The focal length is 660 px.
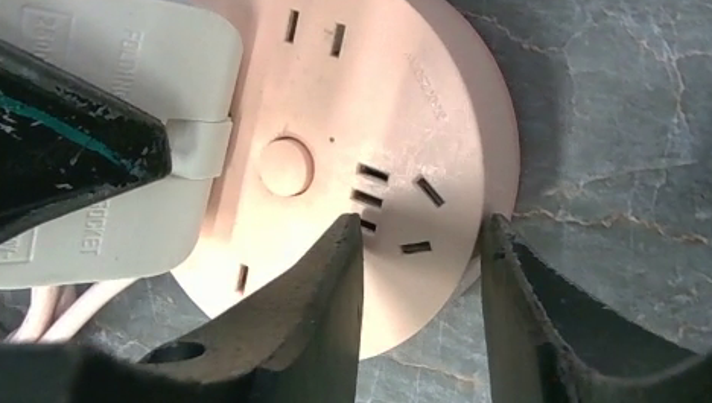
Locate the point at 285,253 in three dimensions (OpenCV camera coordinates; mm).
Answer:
(-17, 12, 164)

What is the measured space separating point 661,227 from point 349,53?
83 mm

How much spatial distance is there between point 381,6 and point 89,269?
0.085 meters

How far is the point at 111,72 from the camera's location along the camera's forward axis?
0.451 feet

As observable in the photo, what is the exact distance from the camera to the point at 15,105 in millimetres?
123

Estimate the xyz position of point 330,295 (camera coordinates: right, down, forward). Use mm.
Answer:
(-3, 14, 100)

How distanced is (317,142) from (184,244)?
0.133ft

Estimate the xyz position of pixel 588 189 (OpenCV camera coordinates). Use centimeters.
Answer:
(5.7, -0.3, 15.5)

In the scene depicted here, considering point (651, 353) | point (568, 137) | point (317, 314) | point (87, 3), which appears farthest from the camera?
point (568, 137)

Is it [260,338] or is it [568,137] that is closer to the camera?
[260,338]

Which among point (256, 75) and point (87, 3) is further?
point (256, 75)

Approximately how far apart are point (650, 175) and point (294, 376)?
0.109 metres

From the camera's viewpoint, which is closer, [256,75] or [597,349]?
[597,349]

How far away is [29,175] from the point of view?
0.130m

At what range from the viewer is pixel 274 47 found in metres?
0.156

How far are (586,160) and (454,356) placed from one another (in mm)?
65

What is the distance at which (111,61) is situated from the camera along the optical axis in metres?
0.136

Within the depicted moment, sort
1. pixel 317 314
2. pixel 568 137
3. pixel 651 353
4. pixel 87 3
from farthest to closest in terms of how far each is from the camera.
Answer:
pixel 568 137, pixel 87 3, pixel 317 314, pixel 651 353

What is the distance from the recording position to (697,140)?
141 millimetres

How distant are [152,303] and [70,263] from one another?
0.307 ft

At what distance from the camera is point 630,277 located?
0.503ft

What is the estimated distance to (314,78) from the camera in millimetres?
152

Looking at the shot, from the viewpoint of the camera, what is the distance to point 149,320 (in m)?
0.240
